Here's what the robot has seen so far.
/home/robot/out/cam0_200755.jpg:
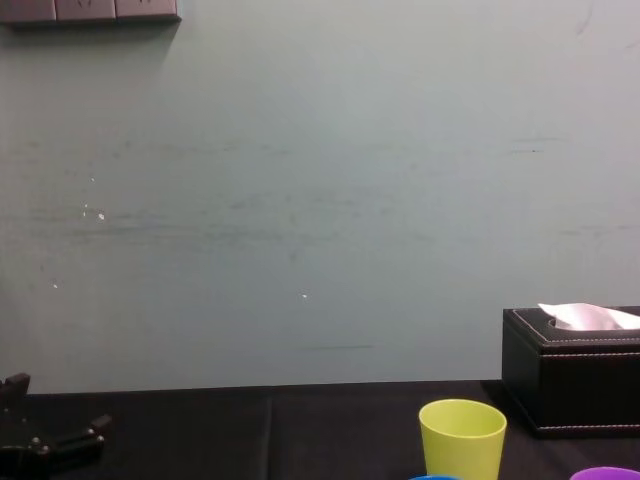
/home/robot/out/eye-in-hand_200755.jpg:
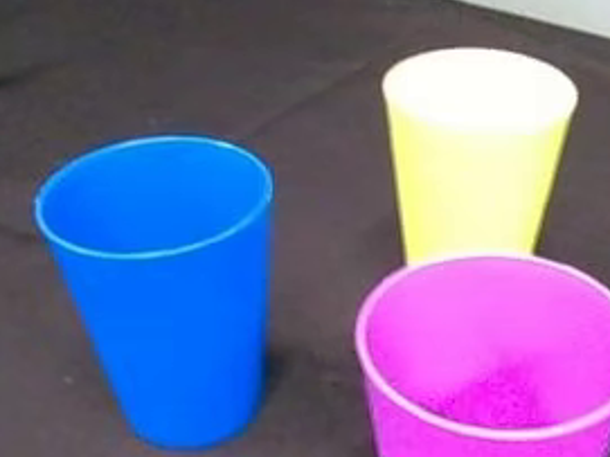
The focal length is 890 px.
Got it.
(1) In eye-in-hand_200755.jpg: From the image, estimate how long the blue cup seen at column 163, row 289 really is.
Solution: 94 millimetres.
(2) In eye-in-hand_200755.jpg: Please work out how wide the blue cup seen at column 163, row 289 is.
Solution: 53 millimetres.
